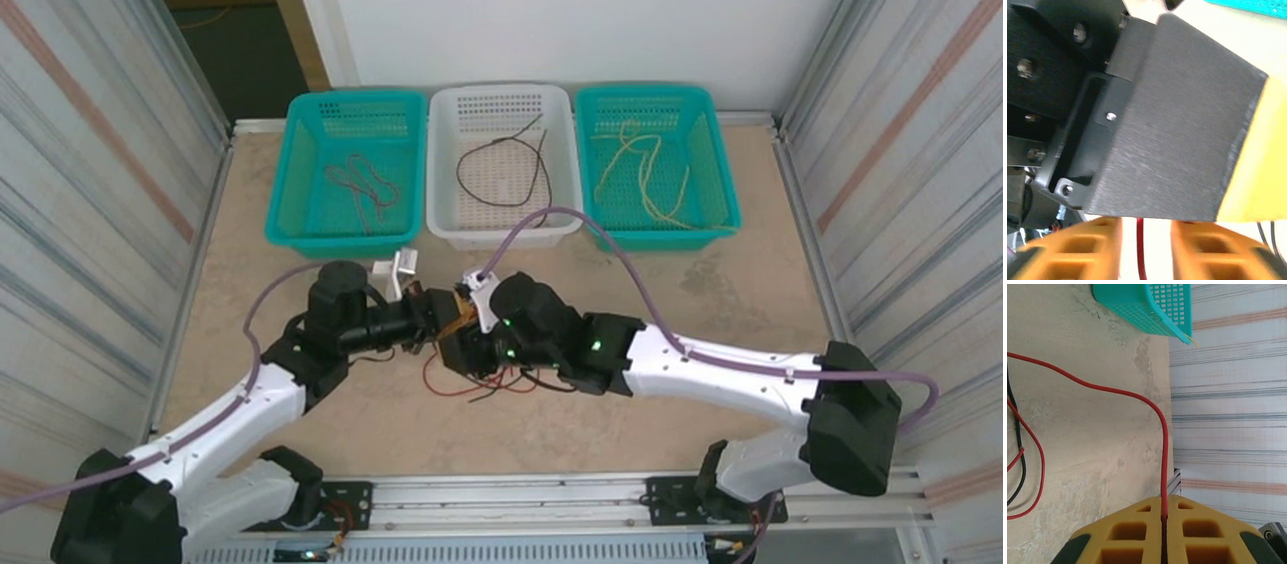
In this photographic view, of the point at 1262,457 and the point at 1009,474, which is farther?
the point at 1262,457

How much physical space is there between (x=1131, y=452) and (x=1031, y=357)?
268mm

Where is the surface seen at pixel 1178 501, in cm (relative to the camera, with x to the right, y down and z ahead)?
(1.2, 2.9, 8.4)

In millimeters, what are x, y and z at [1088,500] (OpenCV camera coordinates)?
(-86, 113, 341)

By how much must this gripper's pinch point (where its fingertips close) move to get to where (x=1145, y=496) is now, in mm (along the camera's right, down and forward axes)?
(-11, 133, 430)

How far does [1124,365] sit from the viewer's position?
44.2 cm

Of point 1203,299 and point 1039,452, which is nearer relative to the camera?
point 1039,452

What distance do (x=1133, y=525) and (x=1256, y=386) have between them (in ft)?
2.31

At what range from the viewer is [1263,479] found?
689 millimetres

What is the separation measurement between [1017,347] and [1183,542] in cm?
25.5

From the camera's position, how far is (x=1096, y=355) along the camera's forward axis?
1.192 ft

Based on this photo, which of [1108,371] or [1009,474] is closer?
[1009,474]

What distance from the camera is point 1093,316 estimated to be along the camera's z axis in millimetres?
354

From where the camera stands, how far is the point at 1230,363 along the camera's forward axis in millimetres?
694

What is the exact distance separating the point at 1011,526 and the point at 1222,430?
0.62m

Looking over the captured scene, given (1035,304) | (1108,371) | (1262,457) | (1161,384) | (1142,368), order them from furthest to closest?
(1262,457), (1161,384), (1142,368), (1108,371), (1035,304)

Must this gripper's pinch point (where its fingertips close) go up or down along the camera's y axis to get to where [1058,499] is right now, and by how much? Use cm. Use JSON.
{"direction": "down", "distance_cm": 6.0}

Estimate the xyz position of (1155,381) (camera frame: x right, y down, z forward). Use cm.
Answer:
(2.2, -11.1, 58.7)

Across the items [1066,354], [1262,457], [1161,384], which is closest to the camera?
[1066,354]

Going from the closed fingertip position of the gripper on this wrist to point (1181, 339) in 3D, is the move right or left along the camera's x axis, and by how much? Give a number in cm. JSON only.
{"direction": "right", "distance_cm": 6.2}

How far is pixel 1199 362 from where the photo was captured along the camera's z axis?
730 mm

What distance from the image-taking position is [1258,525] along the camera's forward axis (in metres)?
0.71

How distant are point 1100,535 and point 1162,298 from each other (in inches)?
21.66

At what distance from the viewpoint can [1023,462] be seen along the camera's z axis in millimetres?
242

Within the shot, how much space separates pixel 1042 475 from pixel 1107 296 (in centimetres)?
26.5

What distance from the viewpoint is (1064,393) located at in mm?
298

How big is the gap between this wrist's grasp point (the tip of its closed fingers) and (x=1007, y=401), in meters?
0.20
